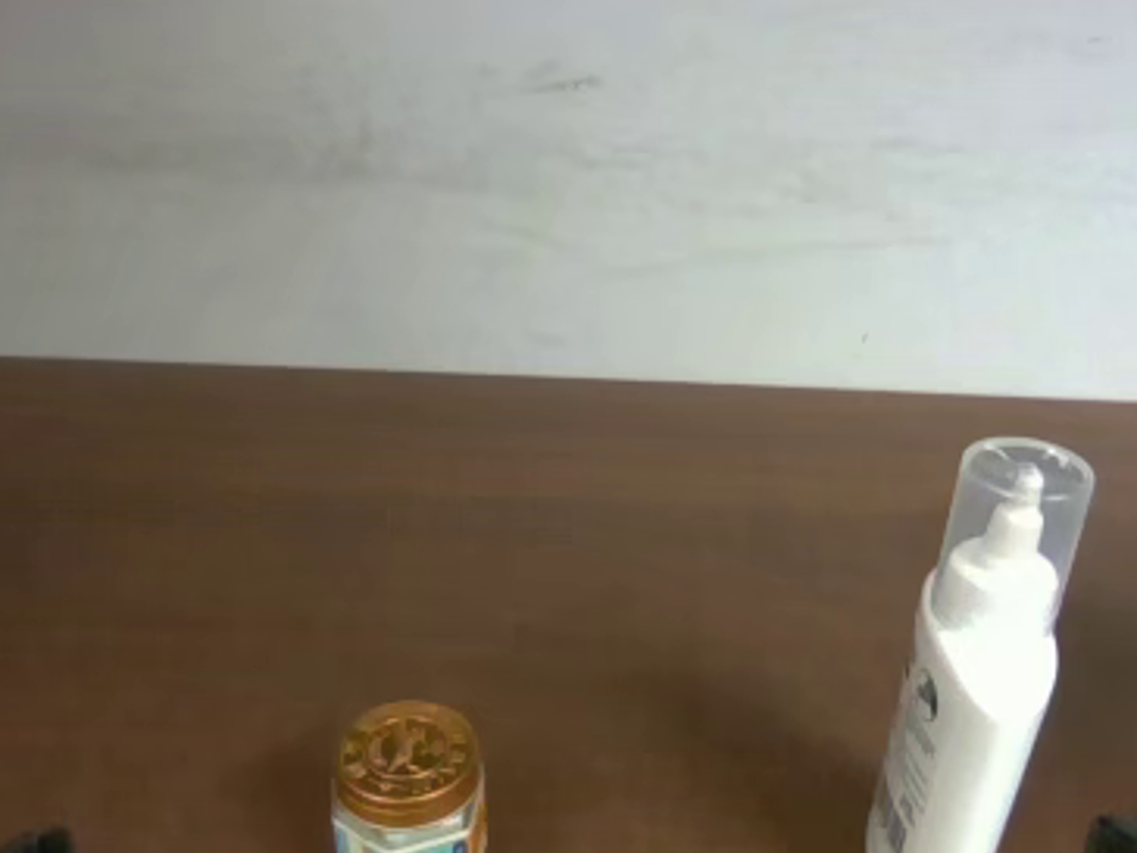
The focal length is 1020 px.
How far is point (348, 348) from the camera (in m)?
0.638
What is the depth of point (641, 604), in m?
0.429
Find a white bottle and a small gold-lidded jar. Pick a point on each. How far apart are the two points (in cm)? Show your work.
White bottle: pixel (985, 657), depth ≈ 23.9 cm
Small gold-lidded jar: pixel (410, 823), depth ≈ 26.6 cm
Gap across the image ≈ 14.8 cm
Depth gap = 26.6 - 23.9 = 2.7 cm
Total distance = √(gap across the image² + depth gap²) = √(14.8² + 2.7²) = 15.0 cm
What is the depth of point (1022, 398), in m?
0.634
